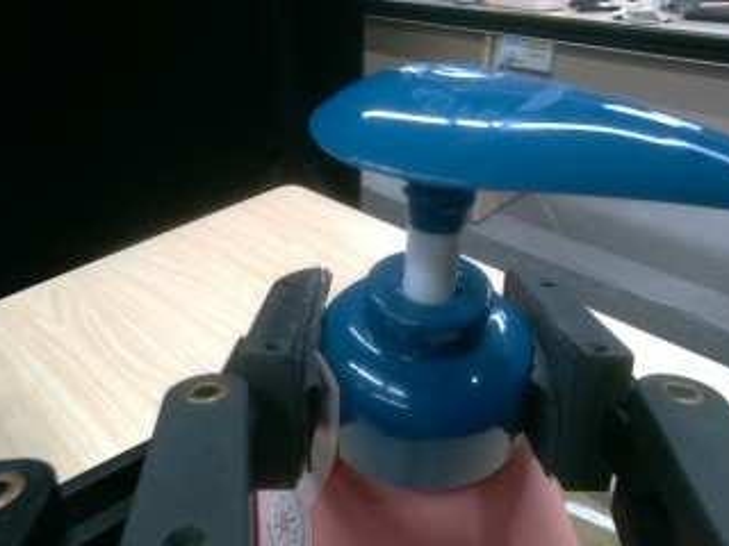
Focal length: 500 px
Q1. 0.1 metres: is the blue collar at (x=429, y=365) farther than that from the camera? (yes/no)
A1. no

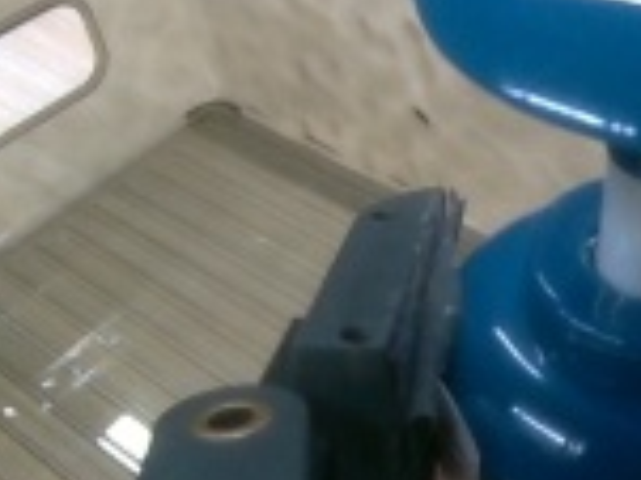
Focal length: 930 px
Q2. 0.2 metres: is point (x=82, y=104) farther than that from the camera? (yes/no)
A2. yes

